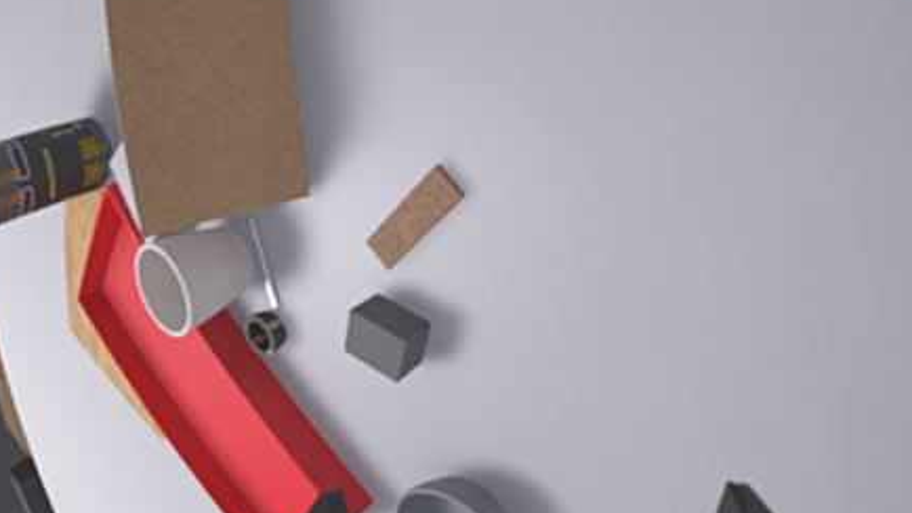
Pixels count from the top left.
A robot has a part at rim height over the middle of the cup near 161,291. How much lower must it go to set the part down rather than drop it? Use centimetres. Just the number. 5.5
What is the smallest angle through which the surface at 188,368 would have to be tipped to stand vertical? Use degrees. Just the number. 90
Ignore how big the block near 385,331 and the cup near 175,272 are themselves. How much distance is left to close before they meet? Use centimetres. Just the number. 9.9
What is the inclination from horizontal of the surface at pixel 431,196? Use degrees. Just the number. 0
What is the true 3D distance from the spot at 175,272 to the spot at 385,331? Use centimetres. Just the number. 18.3
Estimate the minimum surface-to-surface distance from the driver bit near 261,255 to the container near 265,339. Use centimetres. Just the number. 0.8
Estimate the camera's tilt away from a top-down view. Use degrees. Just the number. 37
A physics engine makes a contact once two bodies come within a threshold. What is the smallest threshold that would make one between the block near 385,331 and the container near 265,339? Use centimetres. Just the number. 7.7
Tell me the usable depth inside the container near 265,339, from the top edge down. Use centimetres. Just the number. 1.1
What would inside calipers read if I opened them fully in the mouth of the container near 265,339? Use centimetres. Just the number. 2.3
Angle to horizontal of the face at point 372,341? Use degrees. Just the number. 0
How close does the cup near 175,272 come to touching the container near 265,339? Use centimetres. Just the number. 1.6
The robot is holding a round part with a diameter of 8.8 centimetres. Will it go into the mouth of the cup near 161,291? no
